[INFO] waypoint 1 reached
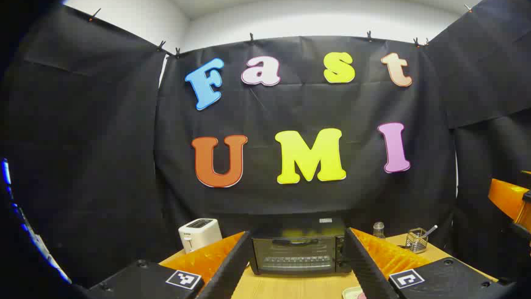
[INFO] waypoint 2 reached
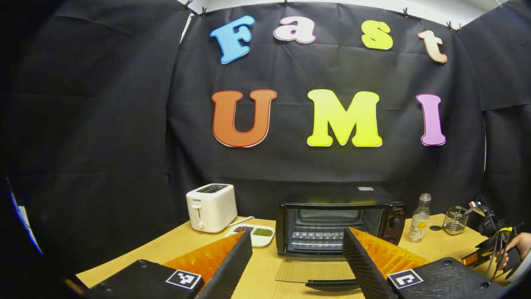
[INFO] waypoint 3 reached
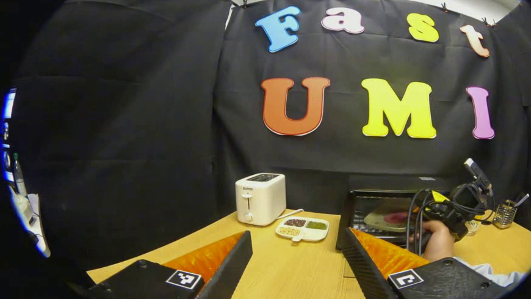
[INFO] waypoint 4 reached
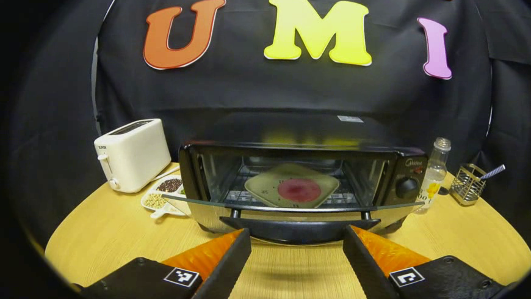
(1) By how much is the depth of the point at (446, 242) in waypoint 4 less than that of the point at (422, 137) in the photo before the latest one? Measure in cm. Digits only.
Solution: 39.6
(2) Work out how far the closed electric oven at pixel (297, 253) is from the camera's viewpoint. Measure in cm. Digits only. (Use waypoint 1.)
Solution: 52.1
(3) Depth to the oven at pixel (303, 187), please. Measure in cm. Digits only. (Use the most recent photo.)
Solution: 33.9
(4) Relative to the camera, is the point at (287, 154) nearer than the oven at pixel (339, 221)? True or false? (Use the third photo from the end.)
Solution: False.
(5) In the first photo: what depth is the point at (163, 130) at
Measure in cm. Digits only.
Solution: 98.7
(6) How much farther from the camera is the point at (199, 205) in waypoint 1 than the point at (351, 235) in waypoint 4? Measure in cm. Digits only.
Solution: 83.1
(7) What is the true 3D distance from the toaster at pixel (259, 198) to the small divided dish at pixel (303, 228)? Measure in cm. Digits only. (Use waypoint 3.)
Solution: 16.0
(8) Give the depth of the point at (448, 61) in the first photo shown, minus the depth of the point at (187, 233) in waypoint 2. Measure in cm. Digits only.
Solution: 13.1
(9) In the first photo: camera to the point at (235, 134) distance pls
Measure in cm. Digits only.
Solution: 99.9
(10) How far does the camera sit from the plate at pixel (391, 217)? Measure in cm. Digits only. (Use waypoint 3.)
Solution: 43.8
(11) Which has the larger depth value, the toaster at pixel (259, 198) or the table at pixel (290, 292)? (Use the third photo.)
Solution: toaster
